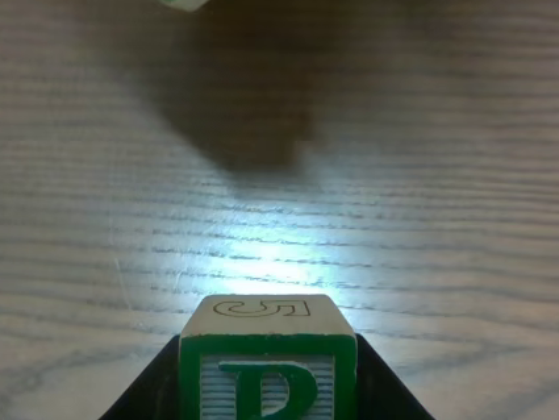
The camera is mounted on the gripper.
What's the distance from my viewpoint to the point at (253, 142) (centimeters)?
The depth is 13.3 cm.
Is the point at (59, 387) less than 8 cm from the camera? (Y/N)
N.
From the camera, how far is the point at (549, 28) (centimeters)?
Roughly 12.2 cm from the viewpoint.
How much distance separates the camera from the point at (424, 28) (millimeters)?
It's about 121 mm away.
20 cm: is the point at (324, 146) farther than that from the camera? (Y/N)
N.
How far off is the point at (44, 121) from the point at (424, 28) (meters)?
0.116 m
